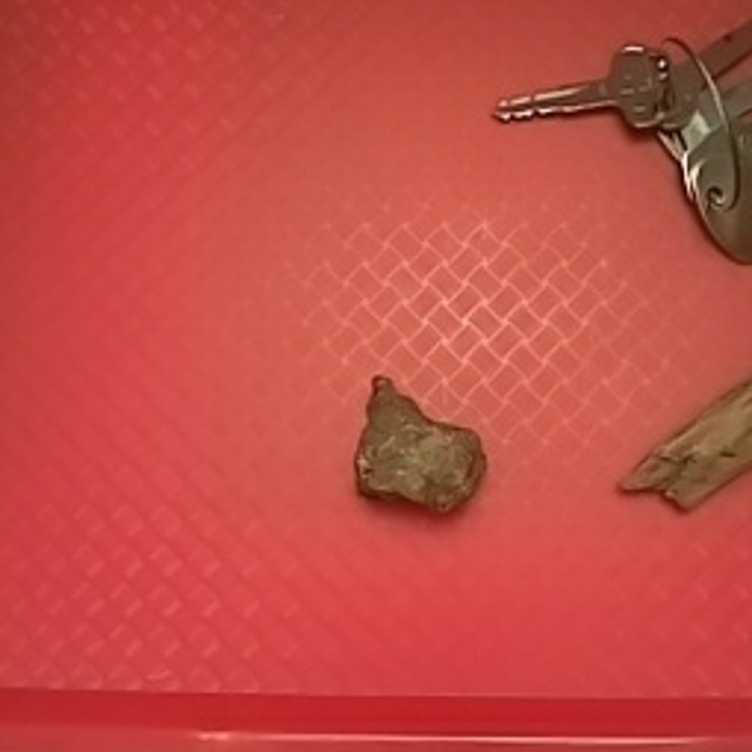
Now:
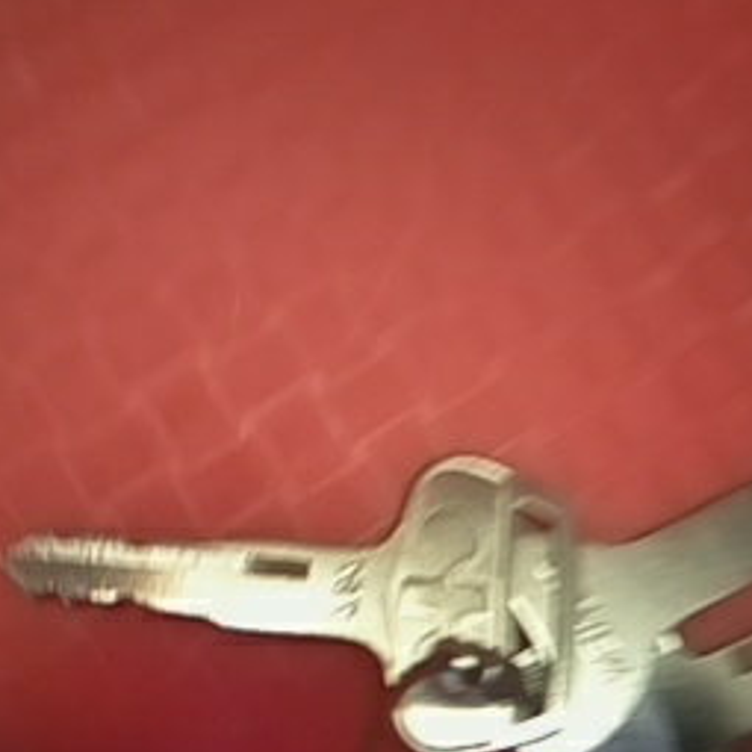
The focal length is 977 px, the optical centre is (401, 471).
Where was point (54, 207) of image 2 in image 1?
[459, 8]
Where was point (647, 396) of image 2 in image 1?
[671, 21]
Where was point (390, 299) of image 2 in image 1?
[577, 10]
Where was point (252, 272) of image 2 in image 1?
[529, 13]
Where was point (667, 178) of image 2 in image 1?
out of view
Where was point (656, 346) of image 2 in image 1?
[671, 5]
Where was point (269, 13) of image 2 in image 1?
out of view
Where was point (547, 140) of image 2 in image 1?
out of view
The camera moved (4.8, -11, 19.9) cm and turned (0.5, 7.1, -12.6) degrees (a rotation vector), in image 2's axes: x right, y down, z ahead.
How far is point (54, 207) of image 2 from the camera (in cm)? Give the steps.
Match in image 1: (459, 8)
Lens distortion: small
Corrected for the turn = (459, 8) rotated by (-0.5, -7.1, 12.6) degrees = (437, 31)
Disparity in x = 437 − 54 = 383 px
Pixels from centre = 437 − 401 = 36 px
Depth = (focal length × move right − pixels from centre × move ahead) / disparity = (977 × 4.8 − 36 × 19.9) / 383 = (4689.6 − 716.4) / 383 = 3973.2 / 383 = 10.4 cm
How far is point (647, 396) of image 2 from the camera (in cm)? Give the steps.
Match in image 1: (671, 21)
Lens distortion: too large to triangulate
Depth by eye ≈ 10.3 cm
